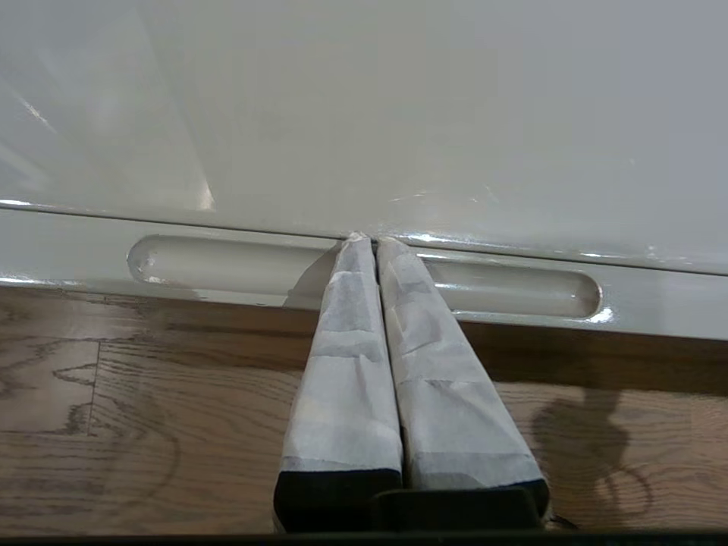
- From this vantage point, how far off is the point at x=200, y=400? (in m) Answer in JSON.
- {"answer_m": 0.687}
- What is the distance between the camera and the point at x=255, y=491? (in m) Answer in JSON.
- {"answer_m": 0.683}
- how far away is the point at x=597, y=387 from the point at x=255, y=491
(in m) Answer in JSON.
- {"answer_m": 0.548}
